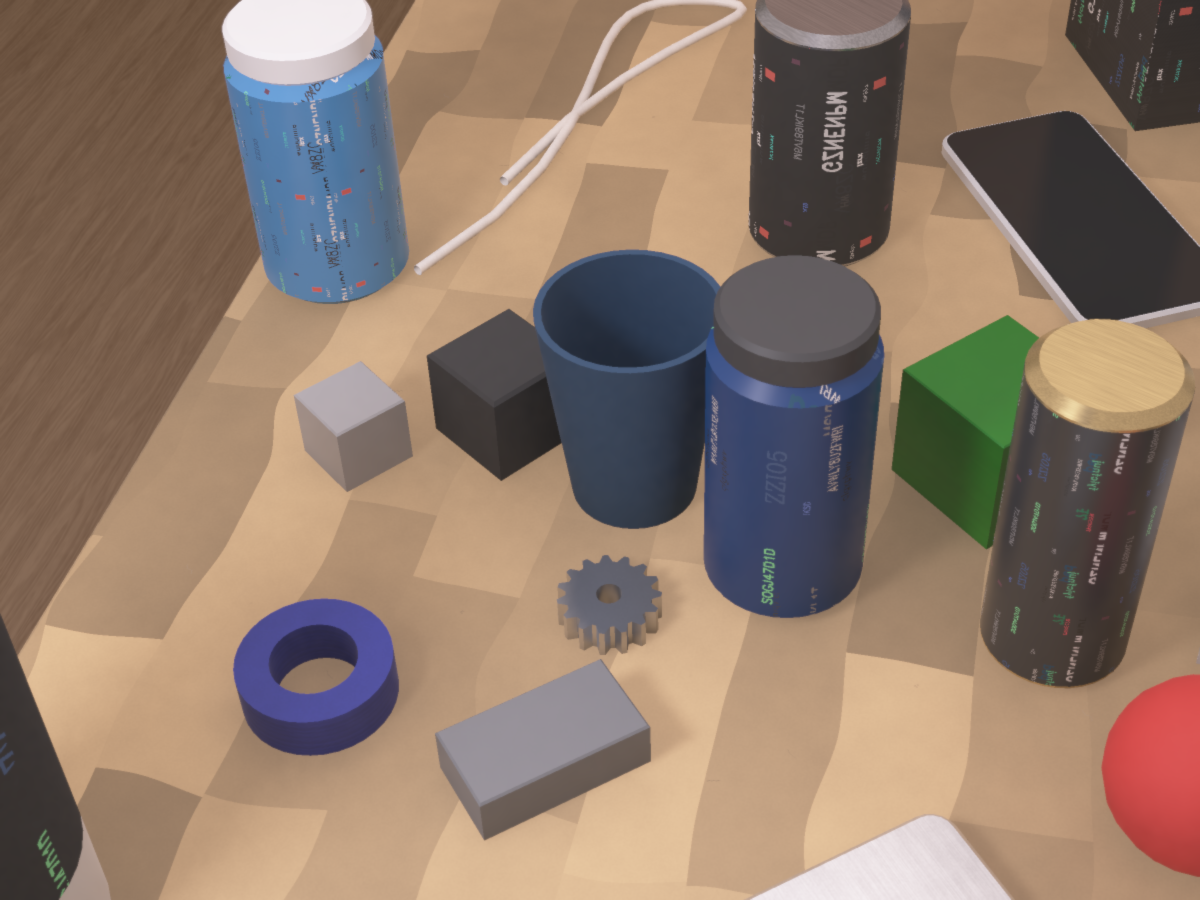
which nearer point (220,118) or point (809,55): point (809,55)
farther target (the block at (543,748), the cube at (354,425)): cube
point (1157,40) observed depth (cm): 85.9
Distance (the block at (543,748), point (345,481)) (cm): 16.9
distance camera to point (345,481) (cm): 72.2
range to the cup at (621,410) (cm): 65.3
